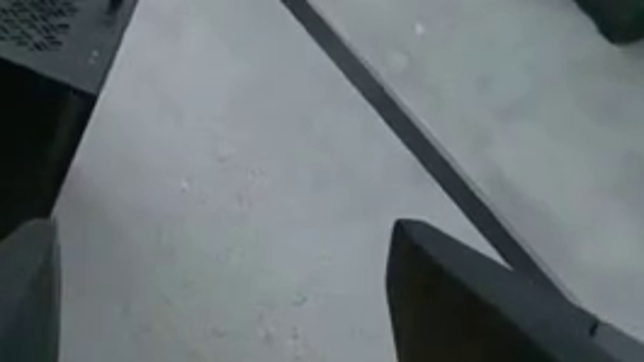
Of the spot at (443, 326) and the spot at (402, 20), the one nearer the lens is the spot at (443, 326).
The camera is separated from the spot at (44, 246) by 0.09 meters.
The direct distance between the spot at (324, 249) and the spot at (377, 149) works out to 0.32 meters.
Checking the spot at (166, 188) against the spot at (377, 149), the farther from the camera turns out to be the spot at (377, 149).
